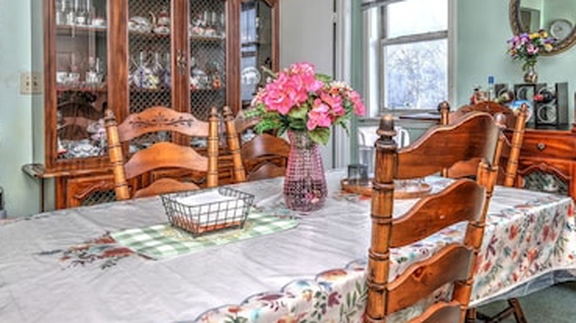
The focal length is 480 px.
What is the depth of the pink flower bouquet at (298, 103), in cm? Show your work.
Opposite edges: (246, 112), (364, 111)
Physical size ≈ 36.8 cm
Size in pixels = sqrt((364 - 246)^2 + (112 - 111)^2) = 118 px
Depth = focal length * physical size / size in pixels = 480 * 36.8 / 118 = 149.7 cm
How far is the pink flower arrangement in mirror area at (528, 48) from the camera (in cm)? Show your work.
Opposite edges: (512, 59), (544, 29)
Physical size ≈ 27.2 cm
Size in pixels = sqrt((544 - 512)^2 + (59 - 29)^2) = 44 px
Depth = focal length * physical size / size in pixels = 480 * 27.2 / 44 = 296.7 cm
